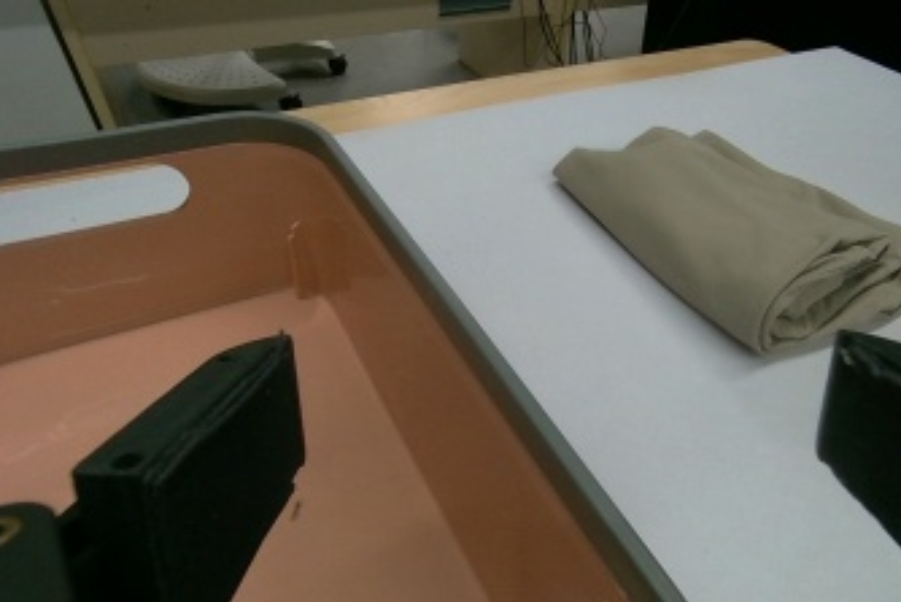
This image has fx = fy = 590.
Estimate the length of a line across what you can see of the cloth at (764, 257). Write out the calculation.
Physical size ≈ 20.8 cm
Edges: (561, 160), (894, 320)
Size in pixels = √((894 - 561)² + (320 - 160)²) = 369 px
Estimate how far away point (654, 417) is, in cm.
25.3
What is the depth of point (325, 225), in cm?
25.0
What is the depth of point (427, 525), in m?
0.21
